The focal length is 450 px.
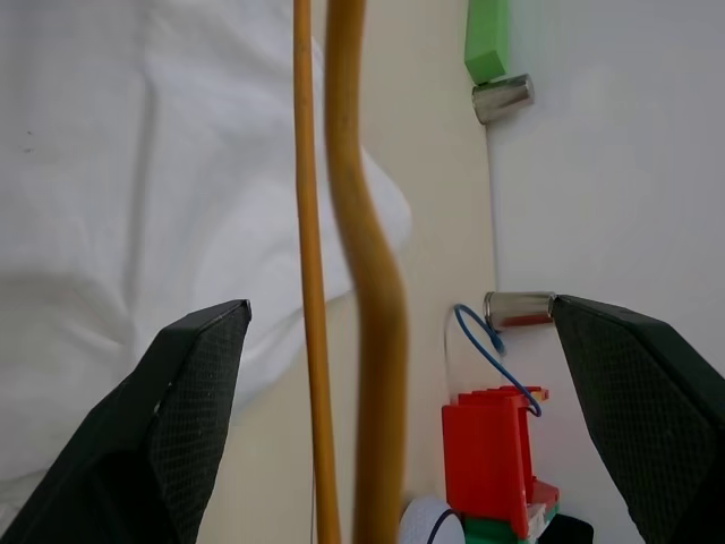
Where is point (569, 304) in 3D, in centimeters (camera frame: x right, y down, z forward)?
(4.6, 0.7, 9.7)

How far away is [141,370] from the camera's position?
0.068 m

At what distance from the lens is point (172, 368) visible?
6.7 centimetres

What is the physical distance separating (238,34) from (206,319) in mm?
245

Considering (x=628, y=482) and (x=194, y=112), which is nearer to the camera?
(x=628, y=482)

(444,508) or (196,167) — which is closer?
(196,167)

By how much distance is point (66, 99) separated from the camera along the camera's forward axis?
0.177 metres

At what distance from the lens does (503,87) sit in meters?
0.646

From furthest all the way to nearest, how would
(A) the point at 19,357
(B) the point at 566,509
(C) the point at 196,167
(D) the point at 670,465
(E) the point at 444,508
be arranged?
1. (B) the point at 566,509
2. (E) the point at 444,508
3. (C) the point at 196,167
4. (A) the point at 19,357
5. (D) the point at 670,465

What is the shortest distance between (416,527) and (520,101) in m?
0.579

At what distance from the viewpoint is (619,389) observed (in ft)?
0.251

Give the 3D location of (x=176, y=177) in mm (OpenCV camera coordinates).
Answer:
(-88, -47, 212)

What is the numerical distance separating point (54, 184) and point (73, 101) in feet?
0.126

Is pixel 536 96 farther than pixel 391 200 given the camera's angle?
Yes

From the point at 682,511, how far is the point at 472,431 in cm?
39.2

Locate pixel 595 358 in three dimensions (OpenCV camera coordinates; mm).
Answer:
(45, 16, 84)

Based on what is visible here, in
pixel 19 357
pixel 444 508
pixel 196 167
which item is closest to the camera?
pixel 19 357

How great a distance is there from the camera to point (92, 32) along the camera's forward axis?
0.190 metres

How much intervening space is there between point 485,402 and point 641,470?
1.256 feet

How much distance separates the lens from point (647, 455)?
0.227 feet

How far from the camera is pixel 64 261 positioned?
165 mm

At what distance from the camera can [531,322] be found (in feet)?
1.870

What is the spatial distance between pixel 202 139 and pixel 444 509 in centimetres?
30.4
